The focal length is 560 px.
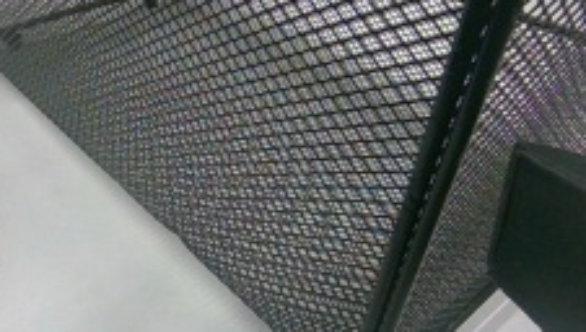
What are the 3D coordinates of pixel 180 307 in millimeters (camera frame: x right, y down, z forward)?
(-40, 51, 196)

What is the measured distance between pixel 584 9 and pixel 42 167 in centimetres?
21.7

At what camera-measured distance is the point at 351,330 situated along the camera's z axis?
158mm

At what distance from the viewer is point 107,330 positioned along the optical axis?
0.184m

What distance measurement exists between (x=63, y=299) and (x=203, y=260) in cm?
5.4

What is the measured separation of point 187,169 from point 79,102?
85mm

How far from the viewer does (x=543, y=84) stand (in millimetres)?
128

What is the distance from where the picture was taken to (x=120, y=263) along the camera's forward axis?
8.22 inches

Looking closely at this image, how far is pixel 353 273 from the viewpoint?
5.94 inches

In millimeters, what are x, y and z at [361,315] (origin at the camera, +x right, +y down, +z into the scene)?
(18, 40, 153)

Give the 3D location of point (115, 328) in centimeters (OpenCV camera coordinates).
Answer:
(-6.1, 5.6, 18.5)

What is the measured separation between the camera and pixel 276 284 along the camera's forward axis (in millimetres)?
181

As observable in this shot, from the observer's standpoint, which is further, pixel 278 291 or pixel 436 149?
pixel 278 291

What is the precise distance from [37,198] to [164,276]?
0.073 meters

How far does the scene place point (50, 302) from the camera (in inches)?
7.48

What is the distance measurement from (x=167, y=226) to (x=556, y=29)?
15.6cm

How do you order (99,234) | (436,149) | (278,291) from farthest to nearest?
(99,234) > (278,291) > (436,149)

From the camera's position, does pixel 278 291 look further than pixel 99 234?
No

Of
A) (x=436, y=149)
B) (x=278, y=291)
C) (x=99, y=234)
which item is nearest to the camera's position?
(x=436, y=149)

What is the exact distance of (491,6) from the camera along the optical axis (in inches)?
3.71

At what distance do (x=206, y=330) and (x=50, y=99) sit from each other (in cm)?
15.6

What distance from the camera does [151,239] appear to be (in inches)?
8.70
